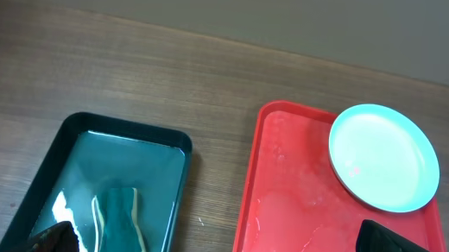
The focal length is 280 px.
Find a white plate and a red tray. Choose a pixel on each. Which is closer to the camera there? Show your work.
White plate: at (382, 152), depth ≈ 47.6 cm
Red tray: at (302, 215), depth ≈ 40.6 cm
Comparison: 40.6 < 47.6
Answer: red tray
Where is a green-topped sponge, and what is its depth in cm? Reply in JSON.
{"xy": [123, 249], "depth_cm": 32.8}
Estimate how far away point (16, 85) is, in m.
0.457
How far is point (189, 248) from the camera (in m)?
0.366
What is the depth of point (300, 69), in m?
0.559
